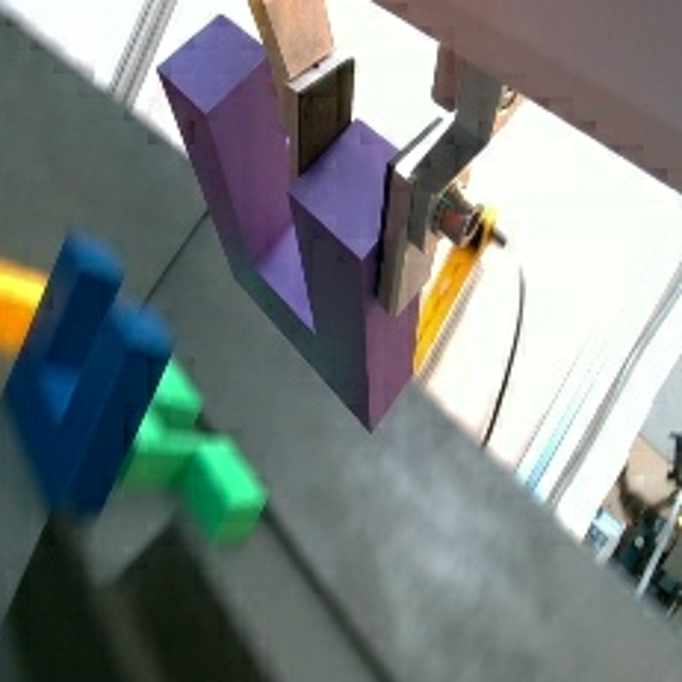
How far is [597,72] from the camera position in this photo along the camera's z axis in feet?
0.201

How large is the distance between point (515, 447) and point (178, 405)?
0.373 meters

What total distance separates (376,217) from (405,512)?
1.121 ft

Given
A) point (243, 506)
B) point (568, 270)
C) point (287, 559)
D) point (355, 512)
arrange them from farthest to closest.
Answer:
point (568, 270)
point (355, 512)
point (287, 559)
point (243, 506)

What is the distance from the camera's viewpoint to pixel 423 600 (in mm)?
389

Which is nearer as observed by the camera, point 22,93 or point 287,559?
point 287,559

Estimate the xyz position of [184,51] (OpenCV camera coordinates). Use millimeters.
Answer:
(-55, -77, 160)

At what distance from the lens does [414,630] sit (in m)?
0.377

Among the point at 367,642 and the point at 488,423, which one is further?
the point at 488,423

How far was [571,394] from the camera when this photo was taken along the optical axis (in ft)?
1.680

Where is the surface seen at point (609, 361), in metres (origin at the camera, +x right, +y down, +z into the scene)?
(0.289, 0.017, 0.503)

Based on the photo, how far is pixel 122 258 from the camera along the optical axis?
52.8cm

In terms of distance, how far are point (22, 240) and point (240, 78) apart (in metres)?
0.382

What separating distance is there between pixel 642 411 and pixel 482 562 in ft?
0.764

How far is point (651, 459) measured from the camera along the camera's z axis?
237.4 cm

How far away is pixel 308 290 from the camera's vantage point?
159 mm

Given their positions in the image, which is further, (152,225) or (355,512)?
(152,225)

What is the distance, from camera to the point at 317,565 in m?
0.402

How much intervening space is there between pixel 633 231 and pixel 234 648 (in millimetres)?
516

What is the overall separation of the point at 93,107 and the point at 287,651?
1.554 ft

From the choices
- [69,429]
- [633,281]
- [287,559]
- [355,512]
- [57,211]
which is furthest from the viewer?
[633,281]

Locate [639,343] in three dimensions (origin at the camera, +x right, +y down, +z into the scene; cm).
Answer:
(31.3, 0.2, 49.1)

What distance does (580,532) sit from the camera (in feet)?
1.637
